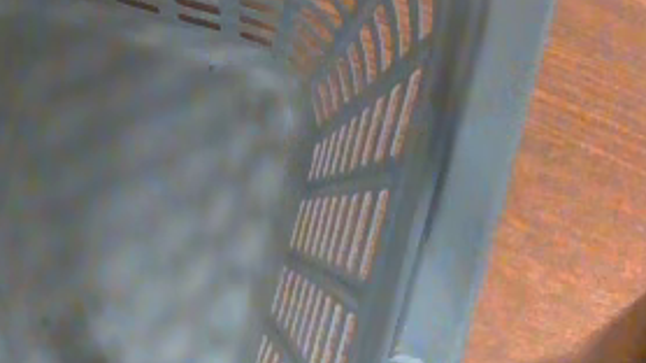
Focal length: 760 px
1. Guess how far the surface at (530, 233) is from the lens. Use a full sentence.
The photo places the surface at (530, 233) at a depth of 466 millimetres.
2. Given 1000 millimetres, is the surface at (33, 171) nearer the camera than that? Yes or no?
Yes
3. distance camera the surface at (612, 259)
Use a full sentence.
Measured from the camera, the surface at (612, 259) is 468 millimetres away.
